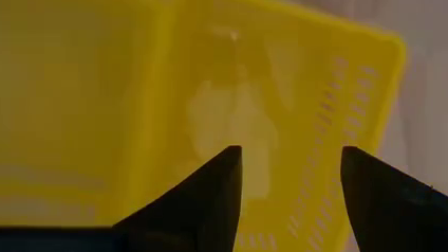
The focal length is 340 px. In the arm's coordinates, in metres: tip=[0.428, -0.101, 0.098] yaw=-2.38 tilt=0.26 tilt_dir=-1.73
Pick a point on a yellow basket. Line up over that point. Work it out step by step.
Yellow basket: pixel (277, 76)
Spot straight below the gripper: (248, 105)
Offset right in the picture ≈ 0.017 m
Offset up in the picture ≈ 0.017 m
Picture right, in the arm's axes = (cos(yaw), sin(yaw)) = (cos(-2.38), sin(-2.38)) = (-0.724, -0.690)
Picture up, in the arm's axes = (-sin(yaw), cos(yaw)) = (0.690, -0.724)
Move = offset right · picture right + offset up · picture up = 0.017 · (-0.724, -0.690) + 0.017 · (0.690, -0.724) = (-0.001, -0.024) m
New position = tip + move = (0.428, -0.101) + (-0.001, -0.024) = (0.427, -0.125) m
Length of the move = √((-0.001)² + (-0.024)²) = 0.024 m
Already lined up (within 0.02 m)? 0.024 ≥ 0.02, so no
